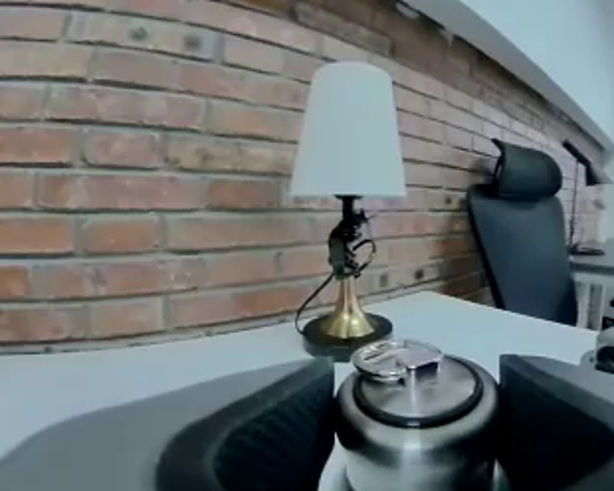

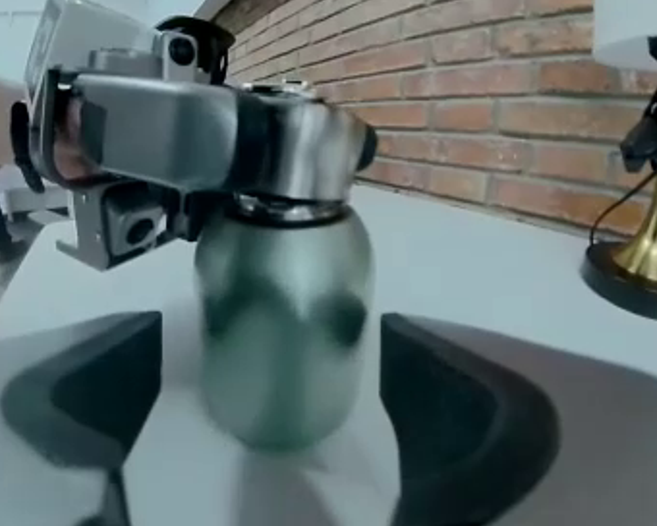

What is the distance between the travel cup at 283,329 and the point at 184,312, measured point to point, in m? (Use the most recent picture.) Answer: ~0.148 m
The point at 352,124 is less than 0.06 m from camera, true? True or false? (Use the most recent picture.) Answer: false
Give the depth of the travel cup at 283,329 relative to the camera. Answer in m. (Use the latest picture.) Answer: ~0.100 m
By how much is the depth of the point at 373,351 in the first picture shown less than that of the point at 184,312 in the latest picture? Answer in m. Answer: 0.119 m
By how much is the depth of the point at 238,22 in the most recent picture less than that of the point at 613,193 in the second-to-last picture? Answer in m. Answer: 0.523 m
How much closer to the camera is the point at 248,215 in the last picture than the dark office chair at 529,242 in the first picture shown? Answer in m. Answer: 0.599 m
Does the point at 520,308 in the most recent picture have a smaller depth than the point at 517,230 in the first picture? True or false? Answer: true
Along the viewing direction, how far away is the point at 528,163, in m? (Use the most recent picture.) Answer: ~0.407 m
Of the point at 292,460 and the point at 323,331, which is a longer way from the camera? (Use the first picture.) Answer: the point at 323,331
